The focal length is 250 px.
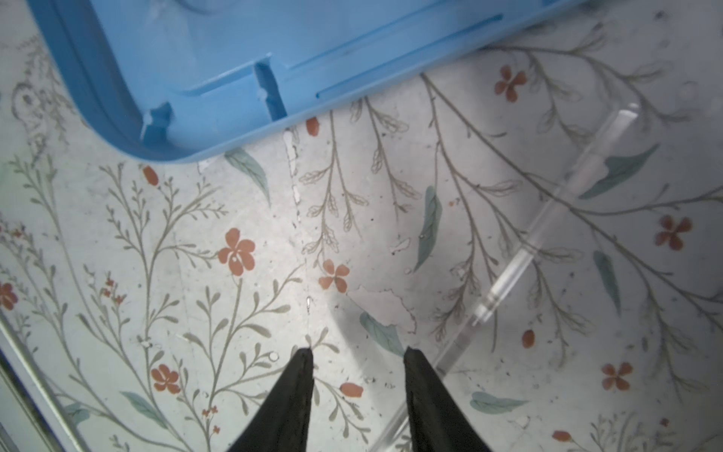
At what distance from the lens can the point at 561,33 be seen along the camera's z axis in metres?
0.095

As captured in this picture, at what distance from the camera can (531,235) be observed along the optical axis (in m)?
0.106

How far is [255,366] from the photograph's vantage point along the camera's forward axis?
12.5cm

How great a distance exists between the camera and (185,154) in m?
0.101

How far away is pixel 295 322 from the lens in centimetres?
12.0

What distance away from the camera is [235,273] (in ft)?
0.391

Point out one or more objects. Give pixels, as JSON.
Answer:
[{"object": "clear rod", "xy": [508, 270]}]

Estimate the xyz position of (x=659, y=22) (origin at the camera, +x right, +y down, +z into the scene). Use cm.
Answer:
(11.0, -6.8, 9.2)

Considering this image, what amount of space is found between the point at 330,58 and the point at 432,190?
63 mm

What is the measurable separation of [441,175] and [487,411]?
107 millimetres

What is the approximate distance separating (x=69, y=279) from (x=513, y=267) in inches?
8.35

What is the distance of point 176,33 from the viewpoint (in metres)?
0.101

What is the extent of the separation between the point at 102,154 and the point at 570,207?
0.676ft

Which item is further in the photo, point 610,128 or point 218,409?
point 218,409

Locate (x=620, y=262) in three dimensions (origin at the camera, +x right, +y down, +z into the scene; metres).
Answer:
(0.109, 0.017, 0.105)

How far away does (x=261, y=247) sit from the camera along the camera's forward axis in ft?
0.381

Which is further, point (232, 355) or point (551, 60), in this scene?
point (232, 355)
